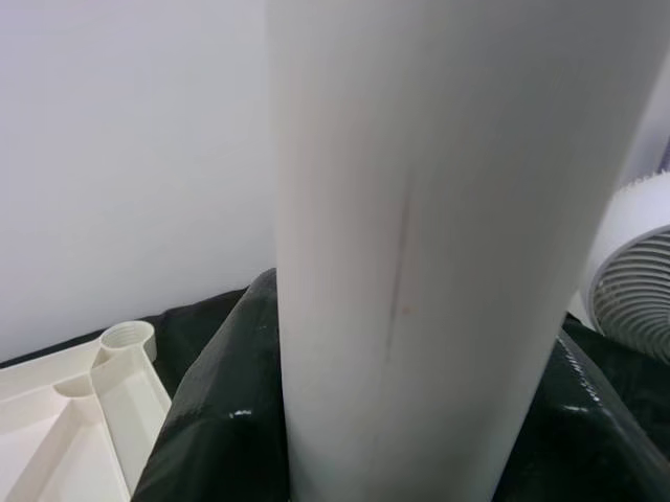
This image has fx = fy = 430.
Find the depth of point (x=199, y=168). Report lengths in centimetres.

About 53.2 centimeters.

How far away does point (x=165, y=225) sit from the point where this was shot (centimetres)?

About 52.8 centimeters.

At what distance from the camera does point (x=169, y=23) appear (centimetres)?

About 45.6 centimeters.

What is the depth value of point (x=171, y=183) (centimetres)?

About 51.6 centimeters.

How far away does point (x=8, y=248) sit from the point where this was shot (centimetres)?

About 43.3 centimeters.

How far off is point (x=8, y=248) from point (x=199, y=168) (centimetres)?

About 21.6 centimeters.

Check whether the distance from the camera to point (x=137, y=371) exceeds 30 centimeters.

Yes.

